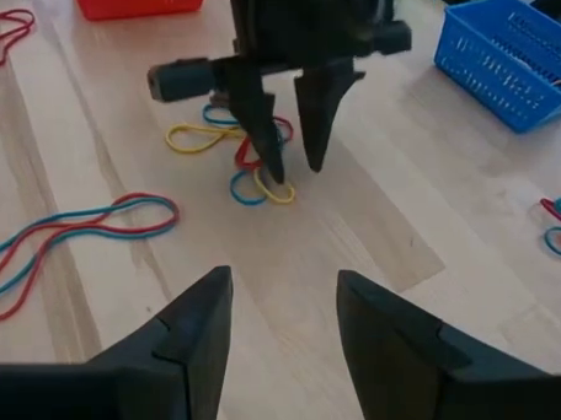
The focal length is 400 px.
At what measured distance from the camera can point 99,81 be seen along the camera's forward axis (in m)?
0.346

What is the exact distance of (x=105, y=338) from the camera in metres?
0.222

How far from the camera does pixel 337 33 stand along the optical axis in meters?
0.215

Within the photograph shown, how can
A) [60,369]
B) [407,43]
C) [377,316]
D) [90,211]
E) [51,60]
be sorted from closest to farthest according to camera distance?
[60,369] → [377,316] → [90,211] → [407,43] → [51,60]

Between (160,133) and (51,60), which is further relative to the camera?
(51,60)

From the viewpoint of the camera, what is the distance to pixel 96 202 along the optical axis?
27.4 centimetres

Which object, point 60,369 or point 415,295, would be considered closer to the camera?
point 60,369

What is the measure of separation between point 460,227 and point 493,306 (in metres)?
0.066

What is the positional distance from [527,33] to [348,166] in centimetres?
29.1

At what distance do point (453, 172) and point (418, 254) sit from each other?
102 millimetres

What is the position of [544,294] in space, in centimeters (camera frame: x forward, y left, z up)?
(30.1, -19.1, -6.1)

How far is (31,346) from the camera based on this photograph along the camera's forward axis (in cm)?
21.1

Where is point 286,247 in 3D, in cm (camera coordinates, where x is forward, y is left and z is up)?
(28.2, -0.3, -2.6)

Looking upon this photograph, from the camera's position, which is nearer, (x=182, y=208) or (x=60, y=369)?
(x=60, y=369)

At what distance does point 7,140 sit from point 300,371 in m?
0.272

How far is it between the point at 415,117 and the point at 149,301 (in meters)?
0.302

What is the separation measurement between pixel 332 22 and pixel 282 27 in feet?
0.138

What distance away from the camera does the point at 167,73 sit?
22.6 centimetres

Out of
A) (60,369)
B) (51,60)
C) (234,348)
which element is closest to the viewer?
(60,369)

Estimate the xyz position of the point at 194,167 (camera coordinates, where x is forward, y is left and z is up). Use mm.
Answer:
(309, 67, 33)

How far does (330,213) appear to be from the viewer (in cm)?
30.8

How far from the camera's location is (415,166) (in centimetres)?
35.6

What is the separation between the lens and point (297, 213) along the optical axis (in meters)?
0.302
